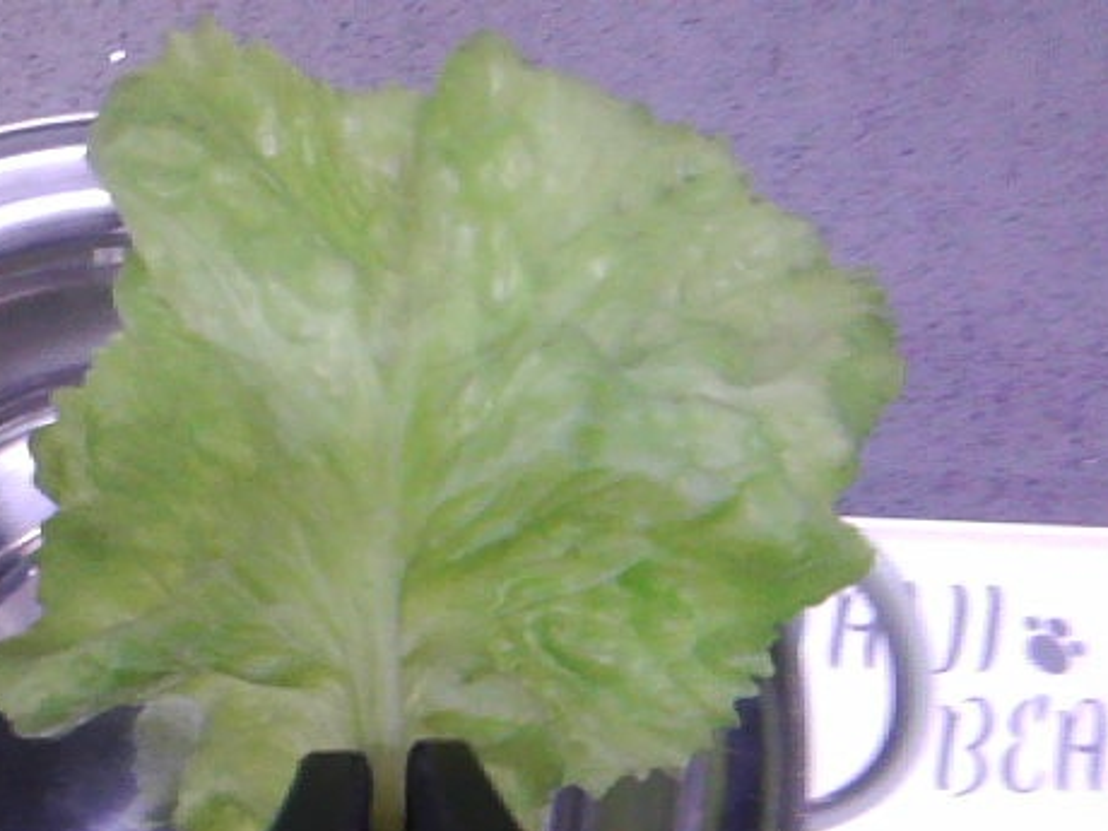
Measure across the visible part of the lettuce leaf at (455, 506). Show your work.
Real size ≈ 9.9 cm
Endpoints: (58, 407), (822, 598)
Apparent size = √((822 - 58)² + (598 - 407)²) = 788 px
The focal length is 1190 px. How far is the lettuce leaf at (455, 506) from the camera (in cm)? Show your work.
Depth = focal length · real size / apparent size = 1190 · 9.9 / 788 = 15.0 cm
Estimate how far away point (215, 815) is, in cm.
13.8
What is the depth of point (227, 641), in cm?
14.8
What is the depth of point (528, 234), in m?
0.151
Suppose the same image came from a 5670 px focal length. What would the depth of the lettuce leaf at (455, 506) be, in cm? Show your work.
Depth = focal length · real size / apparent size = 5670 · 9.9 / 788 = 71.2 cm
